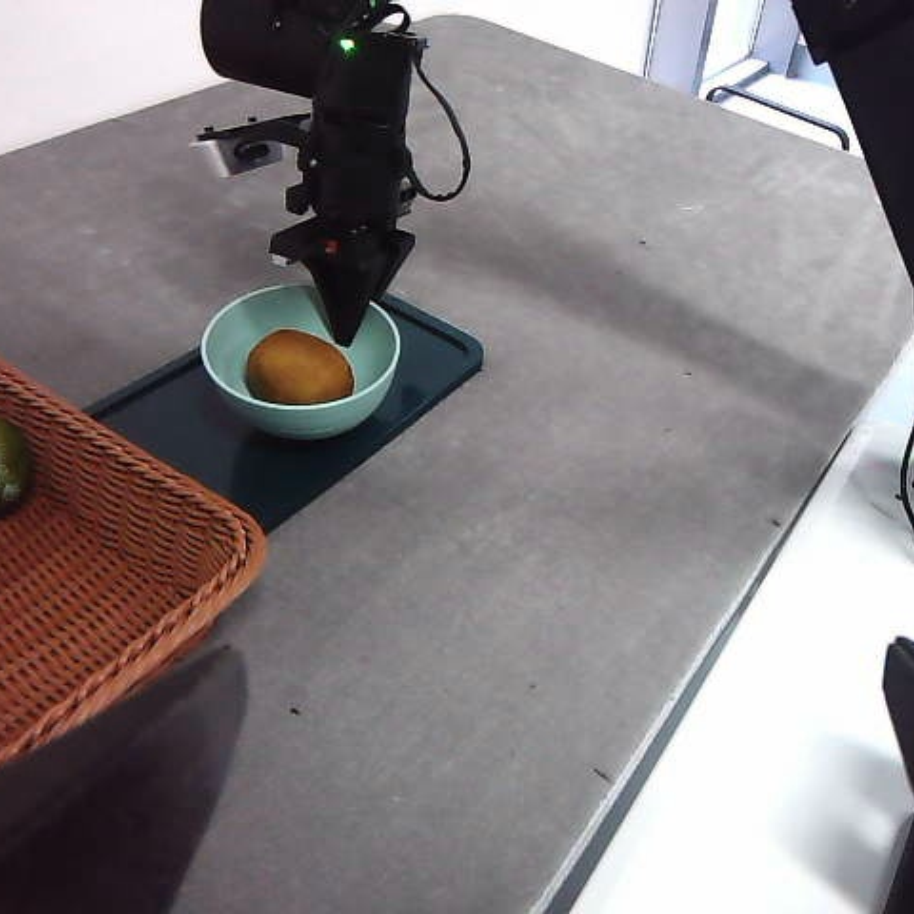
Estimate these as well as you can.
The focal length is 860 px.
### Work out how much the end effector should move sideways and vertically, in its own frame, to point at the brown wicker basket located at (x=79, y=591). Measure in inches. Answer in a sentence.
The alignment correction needed for the brown wicker basket located at (x=79, y=591) in the gripper's frame is 10.4 in to the left and 6.3 in down.

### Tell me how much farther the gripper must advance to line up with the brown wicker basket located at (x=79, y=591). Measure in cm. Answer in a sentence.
Measured along the approach axis, the fingertips are short of the brown wicker basket located at (x=79, y=591) by 30.6 cm.

